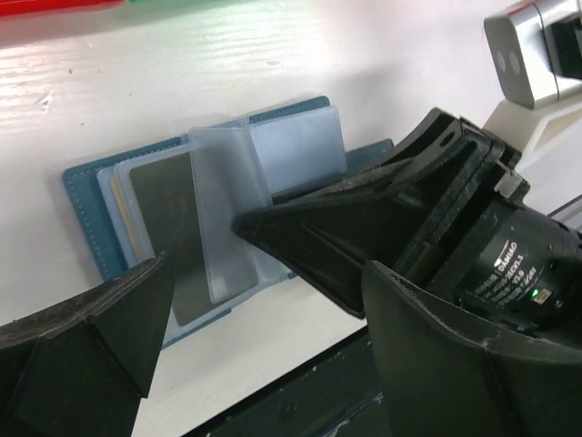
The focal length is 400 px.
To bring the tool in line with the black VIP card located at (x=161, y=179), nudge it left.
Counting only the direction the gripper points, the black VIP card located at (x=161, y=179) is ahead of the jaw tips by 0.06 m.
